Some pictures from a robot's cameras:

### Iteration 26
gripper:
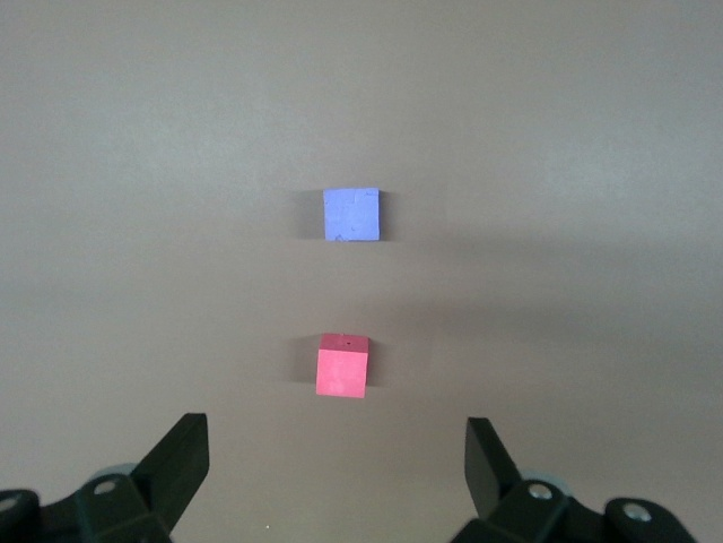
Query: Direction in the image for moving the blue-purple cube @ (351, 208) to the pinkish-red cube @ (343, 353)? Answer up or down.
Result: down
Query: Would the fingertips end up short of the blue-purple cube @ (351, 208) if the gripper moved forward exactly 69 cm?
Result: no

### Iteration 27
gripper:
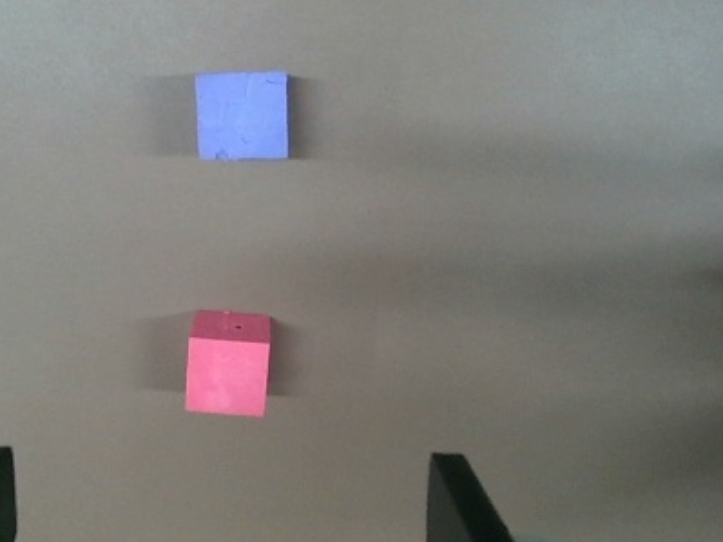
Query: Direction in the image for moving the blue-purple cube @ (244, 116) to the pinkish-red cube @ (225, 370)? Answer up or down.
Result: down
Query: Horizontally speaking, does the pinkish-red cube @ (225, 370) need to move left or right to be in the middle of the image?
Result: right
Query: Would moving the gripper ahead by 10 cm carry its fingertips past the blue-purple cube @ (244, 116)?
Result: no
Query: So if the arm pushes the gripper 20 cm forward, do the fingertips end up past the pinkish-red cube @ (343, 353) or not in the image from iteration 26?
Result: no
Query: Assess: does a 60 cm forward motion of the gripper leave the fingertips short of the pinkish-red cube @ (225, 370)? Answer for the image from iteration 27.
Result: no
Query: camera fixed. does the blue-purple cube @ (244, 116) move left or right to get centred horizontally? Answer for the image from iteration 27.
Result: right
